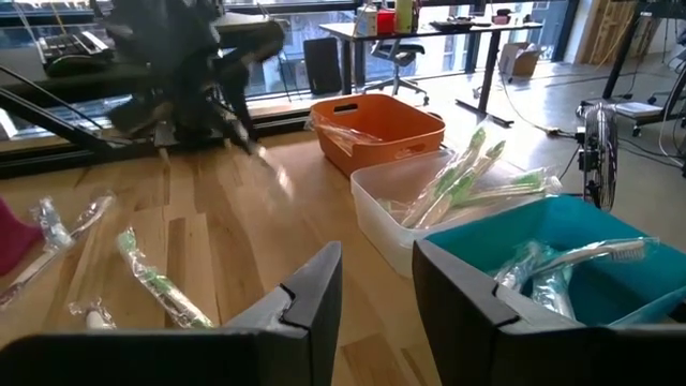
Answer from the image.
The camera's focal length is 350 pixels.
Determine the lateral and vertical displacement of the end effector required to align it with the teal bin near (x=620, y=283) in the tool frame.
right by 23.2 cm, then down by 13.0 cm
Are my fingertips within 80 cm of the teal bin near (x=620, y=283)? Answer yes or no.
yes
